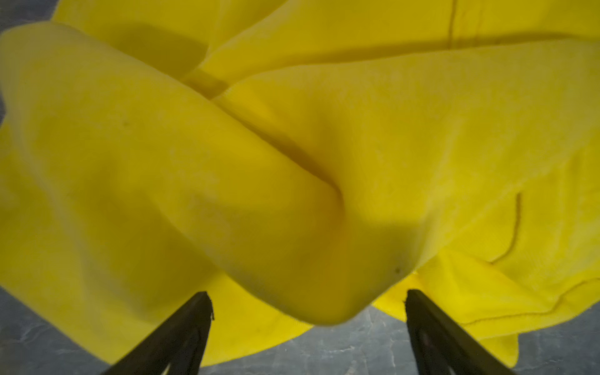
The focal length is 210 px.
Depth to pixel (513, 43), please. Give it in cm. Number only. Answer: 10.4
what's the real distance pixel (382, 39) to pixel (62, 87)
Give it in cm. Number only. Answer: 15.4
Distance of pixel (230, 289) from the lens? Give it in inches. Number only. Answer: 4.8
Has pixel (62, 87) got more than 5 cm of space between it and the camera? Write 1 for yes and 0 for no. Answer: 1
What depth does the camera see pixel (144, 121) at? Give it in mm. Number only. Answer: 100
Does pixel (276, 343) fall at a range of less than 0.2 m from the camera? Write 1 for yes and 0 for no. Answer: 1
